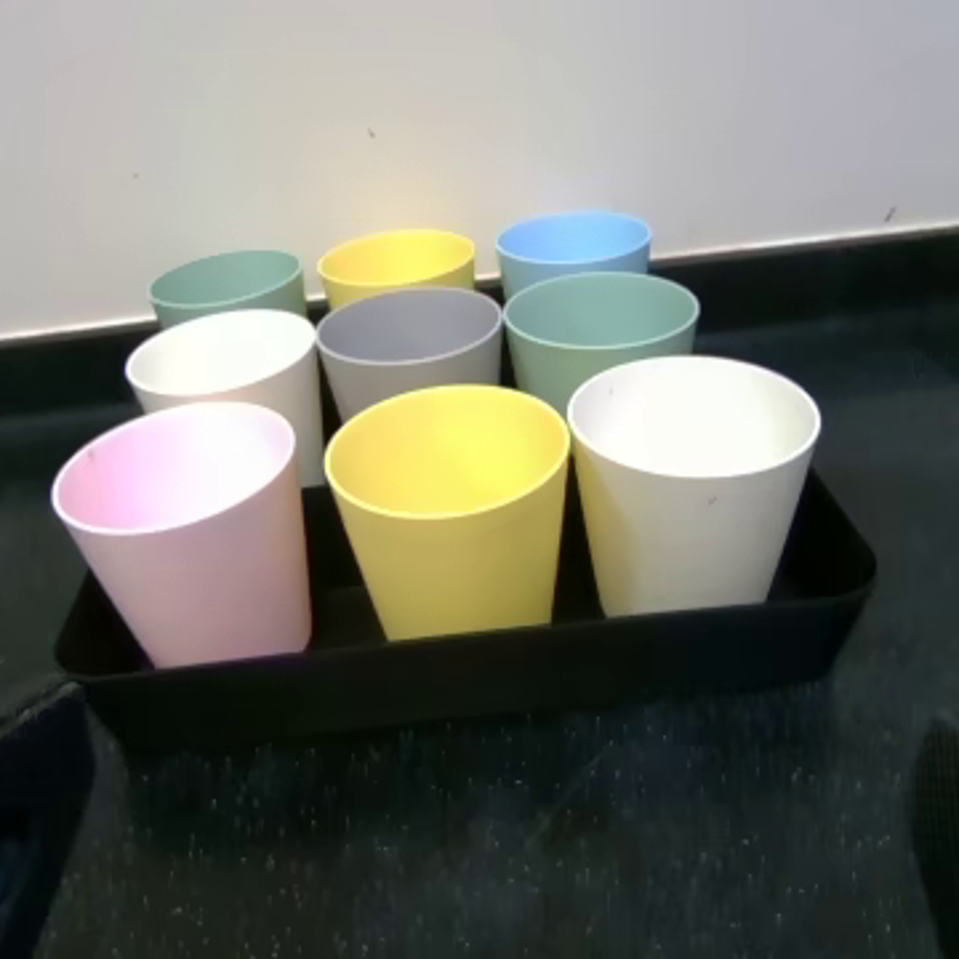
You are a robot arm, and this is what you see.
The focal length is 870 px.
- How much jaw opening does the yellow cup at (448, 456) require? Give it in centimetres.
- Looks like 6.5cm.
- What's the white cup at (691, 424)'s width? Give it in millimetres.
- Around 66mm across.
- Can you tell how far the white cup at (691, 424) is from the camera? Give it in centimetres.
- 29.5cm or so.
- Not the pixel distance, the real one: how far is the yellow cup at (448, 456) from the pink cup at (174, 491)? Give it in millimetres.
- Somewhere around 97mm.
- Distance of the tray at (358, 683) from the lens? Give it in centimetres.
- Its depth is about 27.3cm.
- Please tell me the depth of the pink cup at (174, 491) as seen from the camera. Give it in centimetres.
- The camera is 30.3cm from the pink cup at (174, 491).
